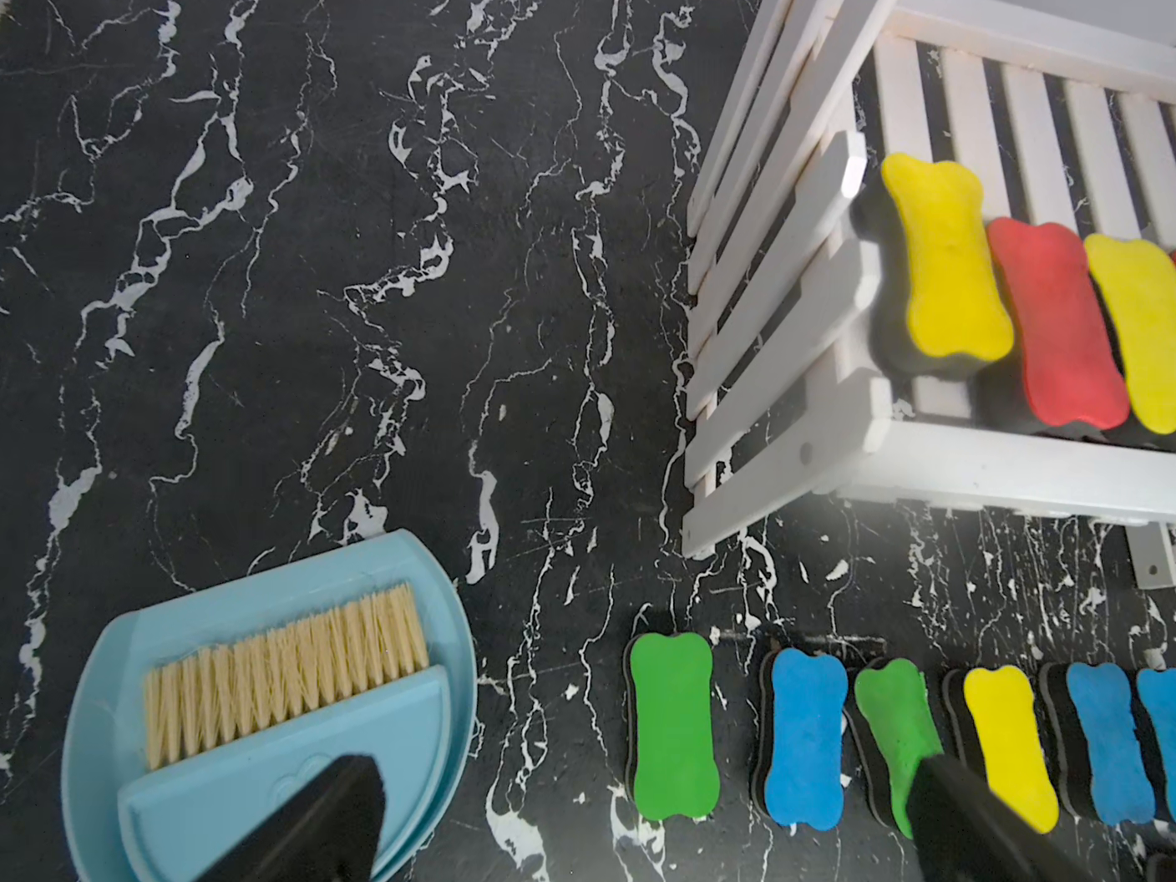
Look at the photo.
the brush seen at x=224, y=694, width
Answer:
3.6 cm
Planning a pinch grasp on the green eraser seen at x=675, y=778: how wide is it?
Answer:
3.5 cm
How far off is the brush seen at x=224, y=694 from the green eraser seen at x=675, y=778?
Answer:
18.9 cm
